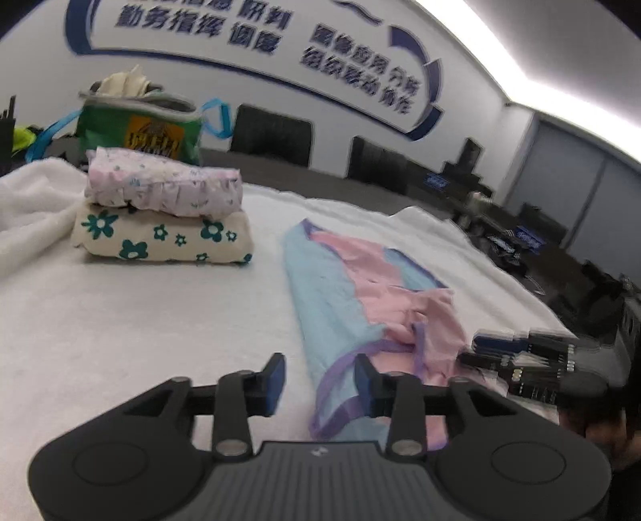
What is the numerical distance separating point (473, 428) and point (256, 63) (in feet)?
8.884

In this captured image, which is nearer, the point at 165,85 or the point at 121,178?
the point at 121,178

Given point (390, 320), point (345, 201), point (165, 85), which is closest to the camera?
point (390, 320)

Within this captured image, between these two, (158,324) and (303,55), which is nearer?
(158,324)

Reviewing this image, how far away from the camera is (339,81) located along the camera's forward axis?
2280 mm

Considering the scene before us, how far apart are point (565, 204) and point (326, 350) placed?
4450mm

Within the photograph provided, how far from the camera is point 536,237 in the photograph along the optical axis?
1959 mm

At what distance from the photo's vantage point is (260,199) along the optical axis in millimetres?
530

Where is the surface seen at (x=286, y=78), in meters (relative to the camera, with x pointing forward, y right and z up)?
(2.089, -0.299, 1.818)

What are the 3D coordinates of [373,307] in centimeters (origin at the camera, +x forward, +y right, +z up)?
(34.5, 6.0, -2.1)

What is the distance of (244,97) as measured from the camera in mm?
2055

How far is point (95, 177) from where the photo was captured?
18.5 centimetres

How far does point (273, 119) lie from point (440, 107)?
2481 mm

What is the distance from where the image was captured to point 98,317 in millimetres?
183

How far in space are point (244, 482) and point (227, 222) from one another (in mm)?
280

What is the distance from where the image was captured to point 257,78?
199.3 centimetres

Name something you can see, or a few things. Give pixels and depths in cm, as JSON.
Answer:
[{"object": "green bag", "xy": [136, 124], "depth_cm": 42.9}, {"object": "white towel", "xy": [140, 321], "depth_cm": 20.1}]

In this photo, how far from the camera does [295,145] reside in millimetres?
1553
